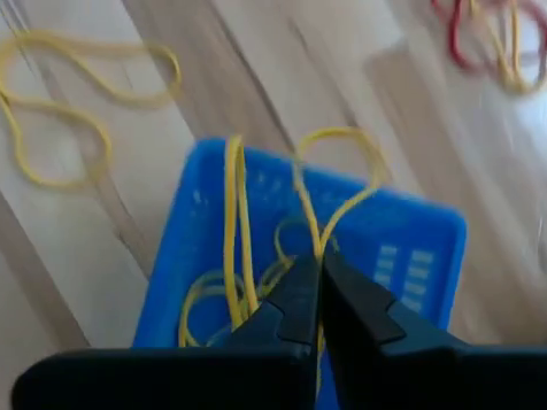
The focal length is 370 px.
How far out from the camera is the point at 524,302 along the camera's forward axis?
219 mm

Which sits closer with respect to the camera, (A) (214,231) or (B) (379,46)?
(A) (214,231)

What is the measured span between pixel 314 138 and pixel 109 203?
10.7 centimetres

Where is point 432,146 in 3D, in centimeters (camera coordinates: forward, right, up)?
(21.2, 9.2, 3.4)

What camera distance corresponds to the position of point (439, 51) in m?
0.214

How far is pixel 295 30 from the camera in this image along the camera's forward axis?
19.9 centimetres

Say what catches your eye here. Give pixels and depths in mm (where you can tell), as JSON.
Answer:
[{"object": "blue basket", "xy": [407, 244], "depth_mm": 171}, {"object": "yellow rubber band", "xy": [329, 187]}]

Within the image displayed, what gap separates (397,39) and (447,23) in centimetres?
3.6

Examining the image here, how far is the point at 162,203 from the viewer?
0.184m

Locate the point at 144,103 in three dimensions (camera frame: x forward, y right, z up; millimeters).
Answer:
(184, -63, 49)

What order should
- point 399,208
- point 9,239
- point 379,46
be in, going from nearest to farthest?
1. point 399,208
2. point 9,239
3. point 379,46

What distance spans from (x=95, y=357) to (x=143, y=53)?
18.1 cm

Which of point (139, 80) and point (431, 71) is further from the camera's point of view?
point (431, 71)

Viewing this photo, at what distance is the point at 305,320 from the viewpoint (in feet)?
0.213

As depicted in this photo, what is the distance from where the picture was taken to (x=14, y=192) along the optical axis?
173mm

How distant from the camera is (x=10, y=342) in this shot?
0.561 ft

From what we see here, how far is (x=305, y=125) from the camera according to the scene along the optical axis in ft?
0.651

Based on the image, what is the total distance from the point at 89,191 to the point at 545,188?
261mm
